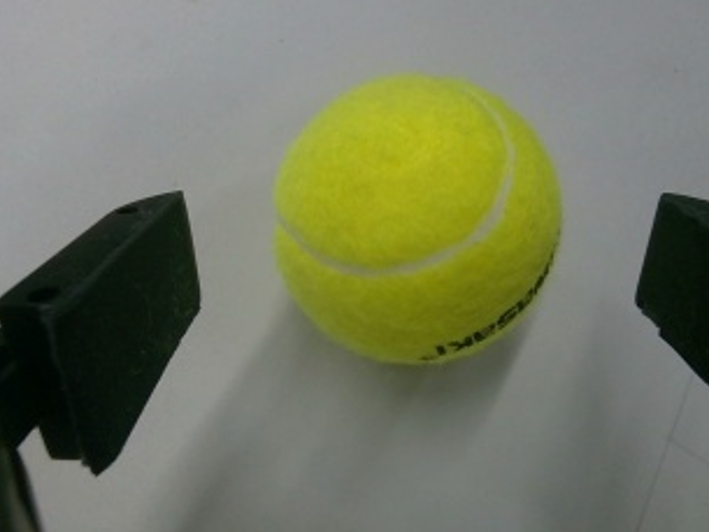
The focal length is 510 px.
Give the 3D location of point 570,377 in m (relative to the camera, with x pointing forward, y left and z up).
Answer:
(0.139, -0.061, -0.032)

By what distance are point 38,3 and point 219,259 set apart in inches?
4.82

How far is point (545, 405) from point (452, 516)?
0.04 meters

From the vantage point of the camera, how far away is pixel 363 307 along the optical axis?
0.314 ft

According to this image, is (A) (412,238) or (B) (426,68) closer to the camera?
(A) (412,238)

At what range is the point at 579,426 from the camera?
0.13 m

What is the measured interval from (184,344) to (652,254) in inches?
4.44

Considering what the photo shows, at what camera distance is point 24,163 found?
6.19 inches

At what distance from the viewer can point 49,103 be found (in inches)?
6.56

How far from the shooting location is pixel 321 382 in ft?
0.44

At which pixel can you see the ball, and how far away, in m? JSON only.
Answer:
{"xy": [419, 219], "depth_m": 0.088}

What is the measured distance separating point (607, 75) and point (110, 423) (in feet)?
0.66

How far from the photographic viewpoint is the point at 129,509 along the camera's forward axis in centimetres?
12.1

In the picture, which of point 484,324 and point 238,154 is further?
point 238,154

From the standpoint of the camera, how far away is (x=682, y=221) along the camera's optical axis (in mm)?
81

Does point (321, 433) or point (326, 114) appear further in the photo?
point (321, 433)

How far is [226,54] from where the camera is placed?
17.9cm

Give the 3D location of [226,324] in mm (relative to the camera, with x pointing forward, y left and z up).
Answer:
(140, 35, -16)
